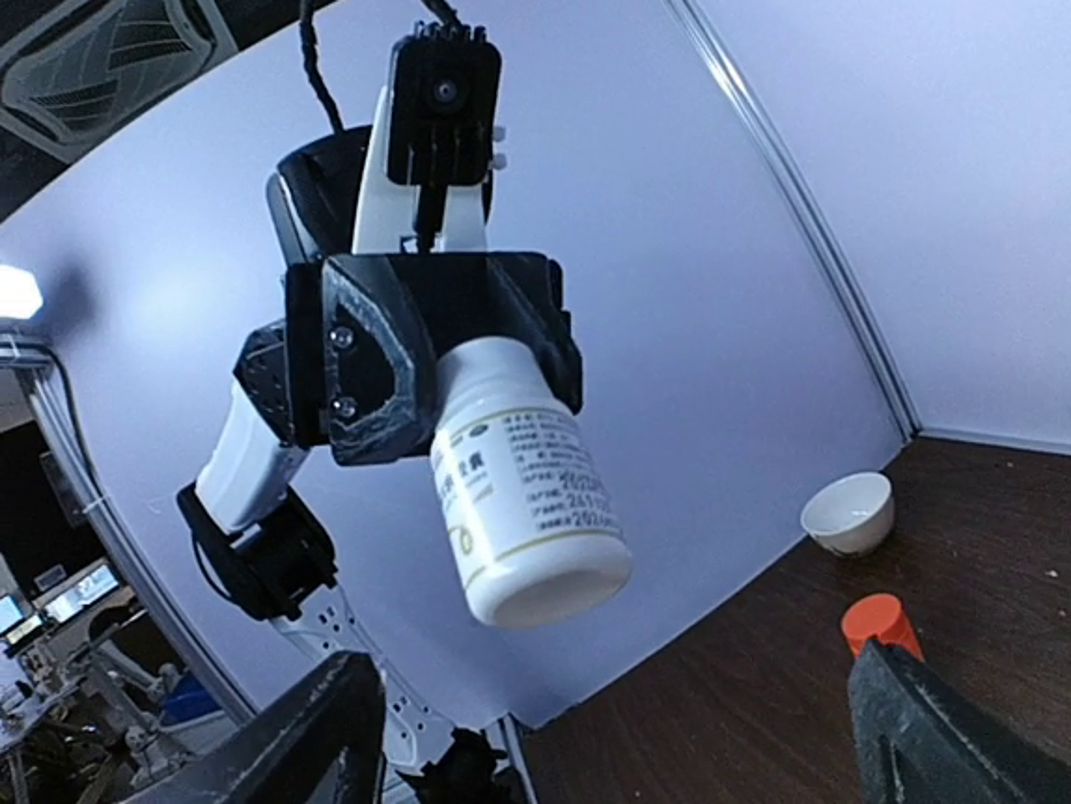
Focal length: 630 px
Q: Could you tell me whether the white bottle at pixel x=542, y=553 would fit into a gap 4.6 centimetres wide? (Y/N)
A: Y.
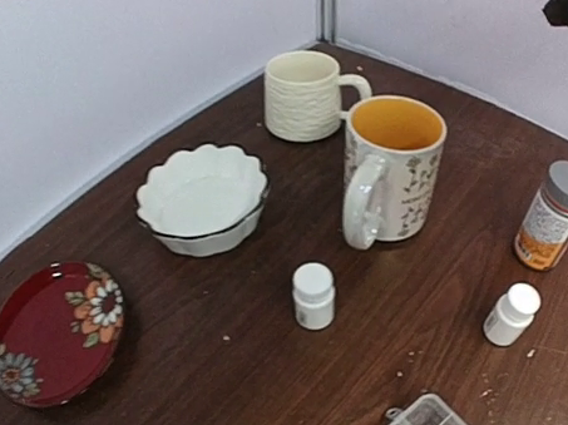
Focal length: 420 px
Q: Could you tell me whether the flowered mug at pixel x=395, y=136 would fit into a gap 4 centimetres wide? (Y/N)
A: N.
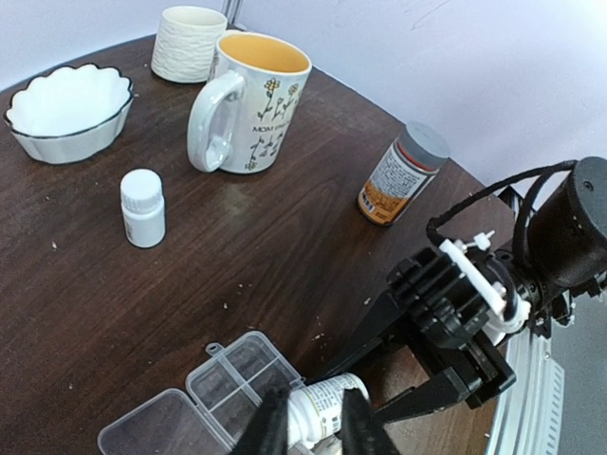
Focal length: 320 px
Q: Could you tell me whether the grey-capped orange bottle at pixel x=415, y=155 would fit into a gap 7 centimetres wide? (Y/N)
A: Y.
